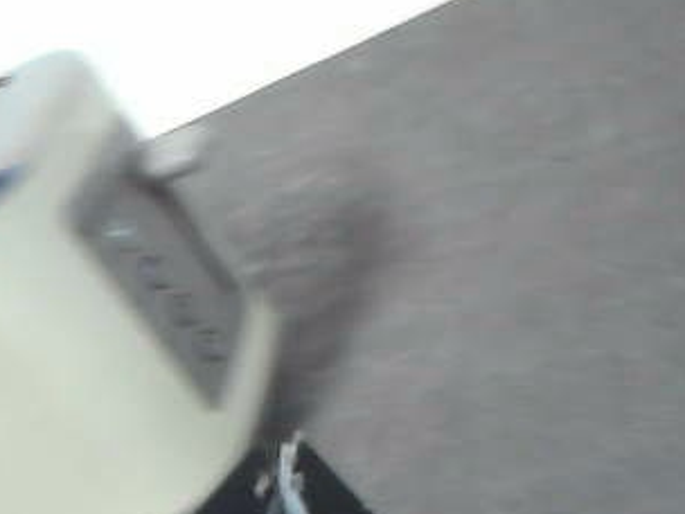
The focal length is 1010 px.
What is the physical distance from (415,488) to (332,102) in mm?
387

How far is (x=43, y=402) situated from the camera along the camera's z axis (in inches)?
14.52

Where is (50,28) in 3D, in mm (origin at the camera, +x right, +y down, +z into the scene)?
(-232, -182, 800)

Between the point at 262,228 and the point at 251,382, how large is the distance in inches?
7.75

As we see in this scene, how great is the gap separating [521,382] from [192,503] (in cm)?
14.1

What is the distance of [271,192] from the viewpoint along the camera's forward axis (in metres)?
0.652

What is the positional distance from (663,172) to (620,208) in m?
0.027

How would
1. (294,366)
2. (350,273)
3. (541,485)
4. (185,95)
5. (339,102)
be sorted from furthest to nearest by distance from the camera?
(185,95) → (339,102) → (350,273) → (294,366) → (541,485)

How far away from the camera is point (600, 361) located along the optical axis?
396 mm

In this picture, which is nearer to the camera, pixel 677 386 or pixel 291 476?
pixel 291 476

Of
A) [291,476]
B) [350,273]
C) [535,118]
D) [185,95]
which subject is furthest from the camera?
[185,95]

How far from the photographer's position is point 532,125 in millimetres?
561

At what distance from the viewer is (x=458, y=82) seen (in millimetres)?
646

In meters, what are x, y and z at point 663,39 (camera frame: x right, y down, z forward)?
(0.173, -0.117, 0.564)

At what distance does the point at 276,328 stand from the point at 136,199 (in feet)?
0.363

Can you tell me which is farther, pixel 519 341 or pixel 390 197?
pixel 390 197

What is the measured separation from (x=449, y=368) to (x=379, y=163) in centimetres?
20.9

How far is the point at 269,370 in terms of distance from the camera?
0.457m

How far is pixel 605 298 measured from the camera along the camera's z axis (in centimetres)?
42.3

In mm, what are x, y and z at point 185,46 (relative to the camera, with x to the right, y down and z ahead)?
(-124, -167, 801)

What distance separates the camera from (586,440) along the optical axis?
36.9 centimetres

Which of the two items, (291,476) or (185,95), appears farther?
(185,95)

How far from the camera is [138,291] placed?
38.7 centimetres
